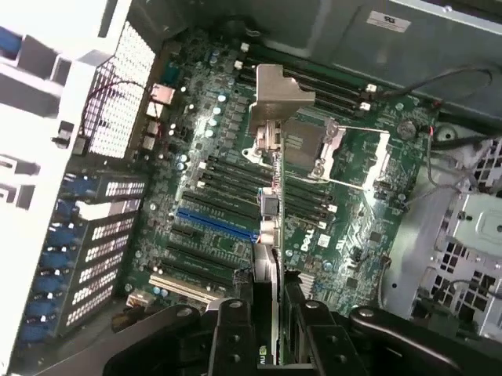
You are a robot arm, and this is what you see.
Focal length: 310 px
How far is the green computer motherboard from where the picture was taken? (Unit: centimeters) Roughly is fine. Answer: The camera is 36 centimetres from the green computer motherboard.
